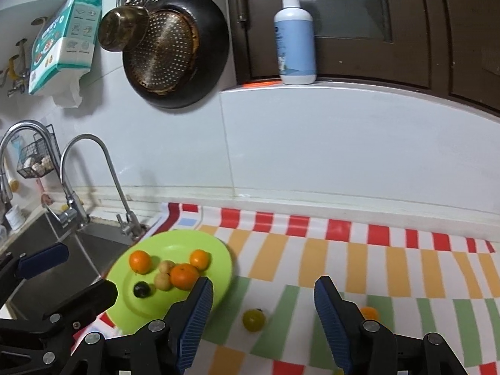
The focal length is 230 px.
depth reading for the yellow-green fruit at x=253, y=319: 254 mm
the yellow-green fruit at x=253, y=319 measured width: 29 mm
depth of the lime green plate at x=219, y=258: 350 mm
